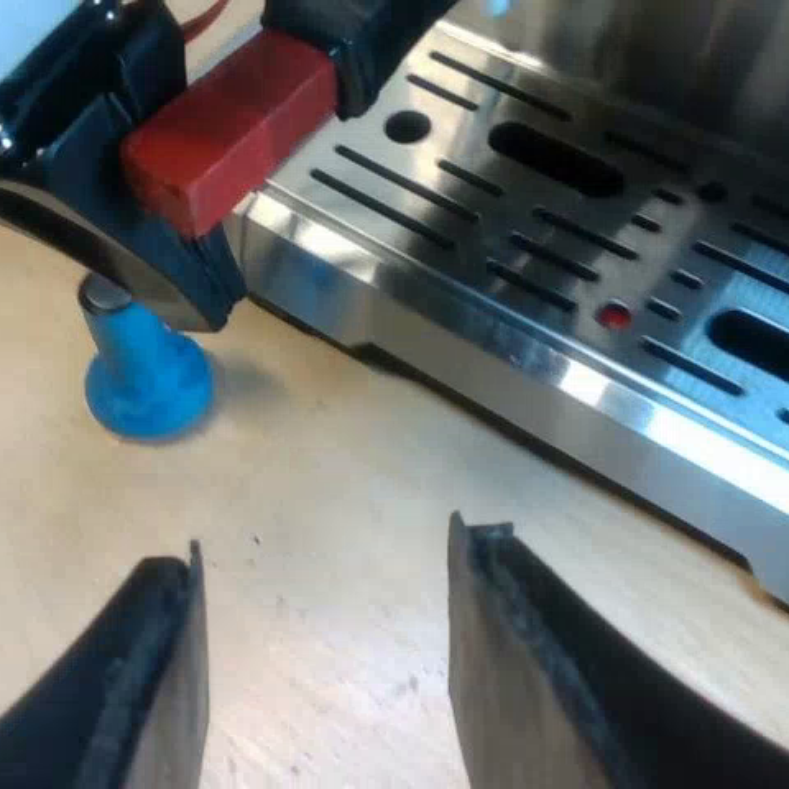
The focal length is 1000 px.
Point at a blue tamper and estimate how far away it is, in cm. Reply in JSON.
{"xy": [148, 382], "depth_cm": 36.7}
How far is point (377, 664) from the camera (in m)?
0.338
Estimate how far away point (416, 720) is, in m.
0.327
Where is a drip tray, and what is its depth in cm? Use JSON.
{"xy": [590, 267], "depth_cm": 34.5}
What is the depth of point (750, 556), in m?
0.323
